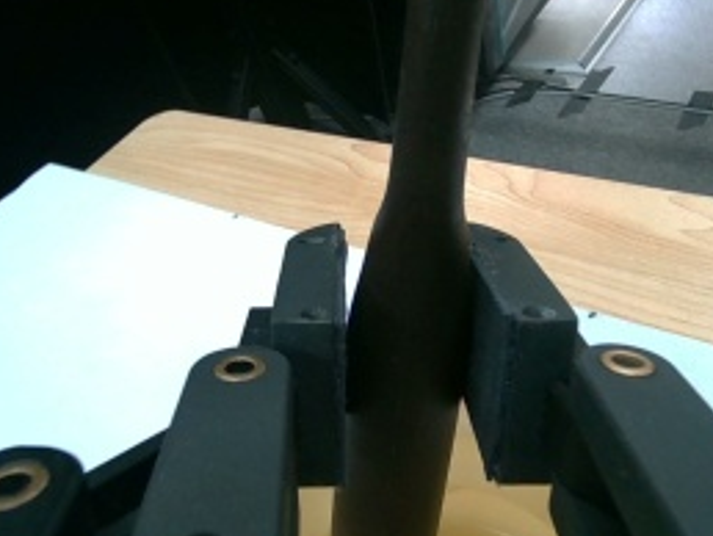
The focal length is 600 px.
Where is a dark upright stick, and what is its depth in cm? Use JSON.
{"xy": [421, 236], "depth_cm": 8.5}
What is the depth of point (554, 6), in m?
1.767
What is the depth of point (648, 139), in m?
1.293
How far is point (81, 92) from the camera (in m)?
1.105
